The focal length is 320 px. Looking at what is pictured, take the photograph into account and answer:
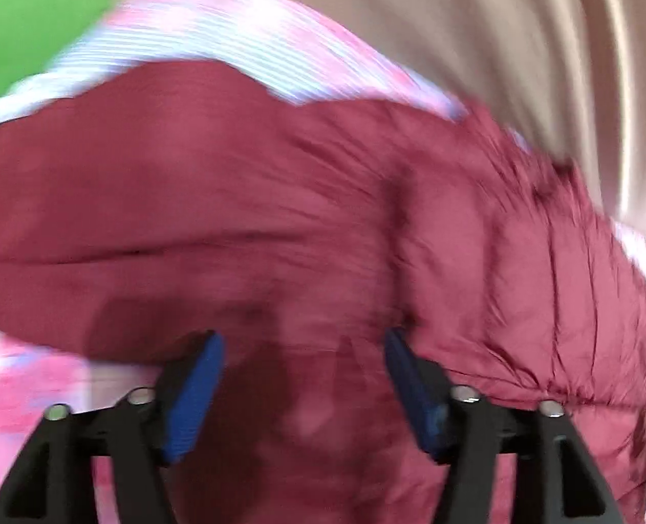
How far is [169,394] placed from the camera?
72mm

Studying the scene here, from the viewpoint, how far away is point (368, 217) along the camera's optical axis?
17.6 cm

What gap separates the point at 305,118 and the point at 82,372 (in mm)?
190

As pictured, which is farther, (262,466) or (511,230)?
(511,230)

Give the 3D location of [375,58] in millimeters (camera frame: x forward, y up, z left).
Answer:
(256, 198, -55)

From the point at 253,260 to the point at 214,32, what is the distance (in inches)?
8.00

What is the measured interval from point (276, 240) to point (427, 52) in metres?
0.28

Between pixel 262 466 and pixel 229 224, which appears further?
pixel 229 224

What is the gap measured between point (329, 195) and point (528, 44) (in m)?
0.28

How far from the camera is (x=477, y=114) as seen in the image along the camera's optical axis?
25.8cm

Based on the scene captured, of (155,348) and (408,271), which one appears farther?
(408,271)

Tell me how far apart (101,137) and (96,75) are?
107mm

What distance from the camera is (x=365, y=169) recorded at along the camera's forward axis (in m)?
0.19

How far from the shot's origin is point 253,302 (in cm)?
13.7

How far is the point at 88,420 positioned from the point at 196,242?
95 mm

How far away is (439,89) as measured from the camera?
0.29 meters

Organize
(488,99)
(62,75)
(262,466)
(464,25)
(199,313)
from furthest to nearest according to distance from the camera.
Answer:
1. (488,99)
2. (464,25)
3. (62,75)
4. (199,313)
5. (262,466)

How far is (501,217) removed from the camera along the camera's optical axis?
0.21 meters

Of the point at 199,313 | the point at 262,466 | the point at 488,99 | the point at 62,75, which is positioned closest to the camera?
the point at 262,466

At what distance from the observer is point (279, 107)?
0.17 meters

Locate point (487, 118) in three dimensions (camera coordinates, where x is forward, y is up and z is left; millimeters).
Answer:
(258, 140, -166)

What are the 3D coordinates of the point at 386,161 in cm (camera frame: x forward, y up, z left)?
(20.4, 6.8, -4.4)

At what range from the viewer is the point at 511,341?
0.16 metres
